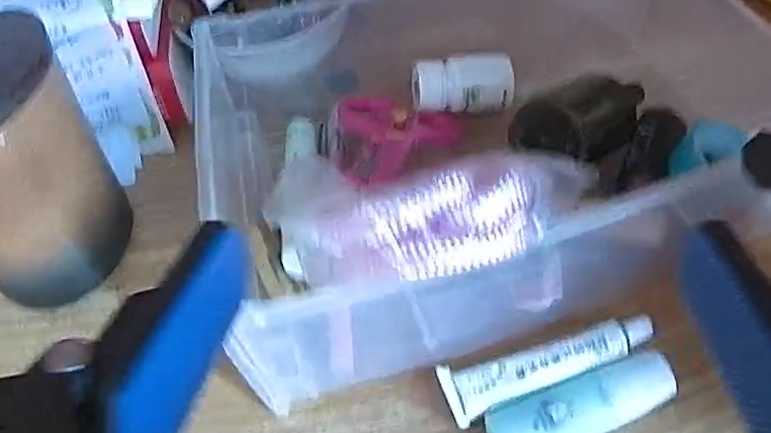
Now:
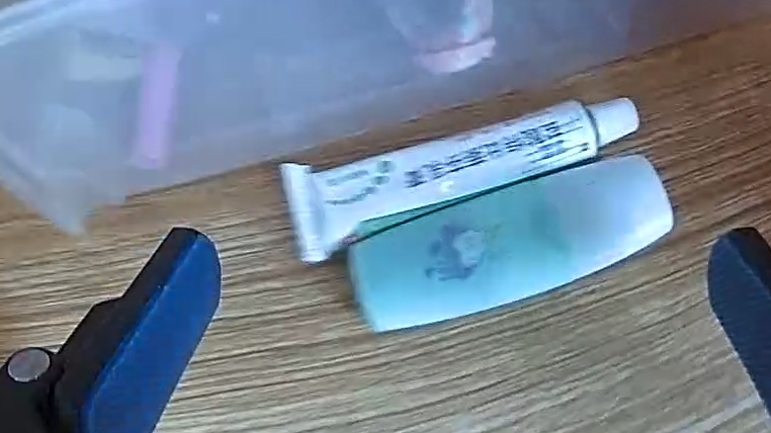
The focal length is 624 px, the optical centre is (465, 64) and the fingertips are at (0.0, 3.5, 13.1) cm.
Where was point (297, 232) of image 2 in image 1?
[449, 409]
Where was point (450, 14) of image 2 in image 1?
[540, 280]
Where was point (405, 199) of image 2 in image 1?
[516, 387]
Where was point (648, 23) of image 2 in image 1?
[655, 265]
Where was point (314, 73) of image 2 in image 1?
[460, 317]
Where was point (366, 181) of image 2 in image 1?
[491, 377]
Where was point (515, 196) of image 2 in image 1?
[583, 382]
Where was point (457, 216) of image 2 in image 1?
[549, 395]
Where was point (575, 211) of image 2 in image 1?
[618, 388]
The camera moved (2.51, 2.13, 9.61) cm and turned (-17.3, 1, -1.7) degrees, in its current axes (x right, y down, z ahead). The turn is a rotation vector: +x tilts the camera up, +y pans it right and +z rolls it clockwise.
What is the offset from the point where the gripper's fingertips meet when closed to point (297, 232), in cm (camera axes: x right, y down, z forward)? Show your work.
In image 1: (449, 409)
Lens distortion: large, but it mostly cancels out here
Without the rotation = (449, 409) rotated by (17.3, -1, 1.7) degrees = (434, 192)
Disparity in x = 434 − 297 = 137 px
Pixels from centre = 434 − 465 = -31 px
Depth = (focal length × move right − pixels from centre × move ahead) / disparity = (624 × 2.51 − (-31) × 9.61) / 137 = (1566.24 − (-297.91)) / 137 = 1864.15 / 137 = 13.6 cm
Right of the camera ≈ -3.9 cm
Down from the camera ≈ 3.9 cm
From the fingertips = (right, down, depth) − fingertips = (-3.9, 3.9, 13.6) − (0.0, 3.5, 13.1) = (-3.9, 0.4, 0.5) cm
If I closed now, would that point be between the fingertips? maybe
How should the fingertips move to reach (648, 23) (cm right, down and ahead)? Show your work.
In image 1: (655, 265)
Lens distortion: too large to triangulate
Depth ≈ 15.9 cm
Right of the camera = (x − centre x) × depth / focal length = (648 − 465) × 15.9 / 624 = 4.7 cm
Down from the camera = (y − centre y) × depth / focal length = (23 − 64) × 15.9 / 624 = -1.0 cm
From the fingertips = (right, down, depth) − fingertips = (4.7, -1.0, 15.9) − (0.0, 3.5, 13.1) = (4.7, -4.5, 2.8) cm
If I closed now, would that point be between the fingertips? no
